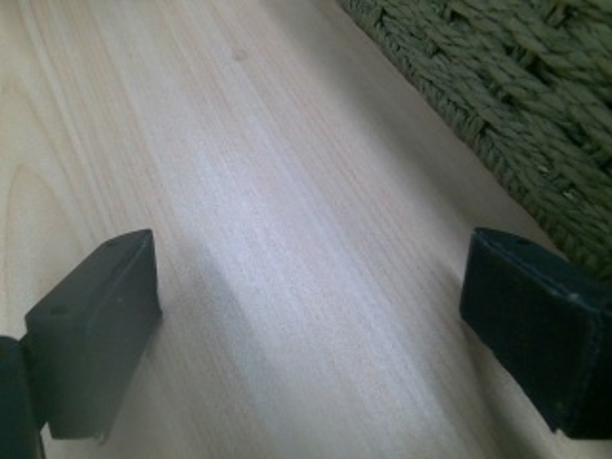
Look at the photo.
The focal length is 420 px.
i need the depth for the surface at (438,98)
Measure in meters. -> 0.132 m.
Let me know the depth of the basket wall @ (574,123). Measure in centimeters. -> 9.6 cm.
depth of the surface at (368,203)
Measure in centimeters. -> 11.9 cm.
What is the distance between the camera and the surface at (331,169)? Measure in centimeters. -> 12.4 cm.
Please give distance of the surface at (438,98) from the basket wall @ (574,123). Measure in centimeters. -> 4.3 cm.
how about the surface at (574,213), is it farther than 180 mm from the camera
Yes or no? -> No.
